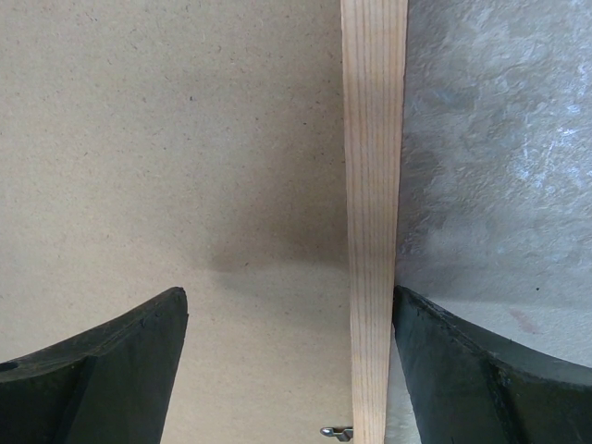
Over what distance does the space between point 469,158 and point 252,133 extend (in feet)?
0.21

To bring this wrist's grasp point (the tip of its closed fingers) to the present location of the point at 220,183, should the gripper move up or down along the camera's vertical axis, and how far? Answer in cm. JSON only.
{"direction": "up", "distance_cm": 4.1}

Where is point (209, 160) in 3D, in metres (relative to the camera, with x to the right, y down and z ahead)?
(-0.029, -0.021, 0.135)

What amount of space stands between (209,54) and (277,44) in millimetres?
21

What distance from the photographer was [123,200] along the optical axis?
155mm

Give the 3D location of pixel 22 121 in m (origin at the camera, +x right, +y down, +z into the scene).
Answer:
(-0.101, -0.037, 0.146)

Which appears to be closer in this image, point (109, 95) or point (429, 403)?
point (429, 403)

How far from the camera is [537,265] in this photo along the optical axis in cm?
13.1

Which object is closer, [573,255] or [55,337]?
[573,255]

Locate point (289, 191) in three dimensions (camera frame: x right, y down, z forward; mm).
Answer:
(-2, -10, 133)

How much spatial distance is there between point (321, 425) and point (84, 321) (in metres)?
0.14

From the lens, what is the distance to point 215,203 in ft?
0.47

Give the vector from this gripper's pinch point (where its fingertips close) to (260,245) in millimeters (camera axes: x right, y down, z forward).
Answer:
(-10, -19, 2)

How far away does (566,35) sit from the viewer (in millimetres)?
95

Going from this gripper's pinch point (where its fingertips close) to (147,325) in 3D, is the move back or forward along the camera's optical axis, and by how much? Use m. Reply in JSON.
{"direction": "back", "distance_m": 0.042}

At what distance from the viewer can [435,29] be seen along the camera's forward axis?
10.1 cm

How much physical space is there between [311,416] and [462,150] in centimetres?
15.5

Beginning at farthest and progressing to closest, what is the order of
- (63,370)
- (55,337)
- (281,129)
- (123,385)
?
(55,337) > (281,129) > (123,385) > (63,370)

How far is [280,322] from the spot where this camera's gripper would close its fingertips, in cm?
2.7

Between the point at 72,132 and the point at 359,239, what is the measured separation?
0.11m

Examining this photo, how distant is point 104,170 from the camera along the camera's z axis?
14.9cm

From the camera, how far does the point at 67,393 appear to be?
0.07m

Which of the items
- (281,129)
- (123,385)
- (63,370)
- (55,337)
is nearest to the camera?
(63,370)

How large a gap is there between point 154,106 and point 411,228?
0.09 meters

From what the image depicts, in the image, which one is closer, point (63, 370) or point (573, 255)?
point (63, 370)

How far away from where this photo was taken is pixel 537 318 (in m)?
0.14

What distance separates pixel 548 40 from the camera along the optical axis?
9.6 cm
